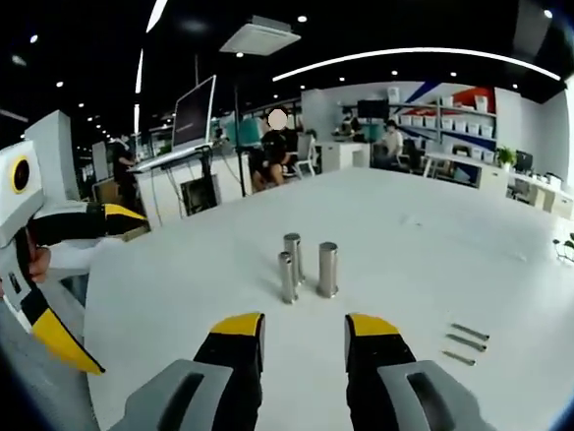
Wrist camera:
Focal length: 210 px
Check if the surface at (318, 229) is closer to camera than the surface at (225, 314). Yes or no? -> no
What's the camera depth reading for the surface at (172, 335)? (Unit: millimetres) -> 171 mm
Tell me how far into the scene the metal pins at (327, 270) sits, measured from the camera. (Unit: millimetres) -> 206 mm
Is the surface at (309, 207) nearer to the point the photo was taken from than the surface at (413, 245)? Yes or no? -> no
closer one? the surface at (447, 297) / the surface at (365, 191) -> the surface at (447, 297)
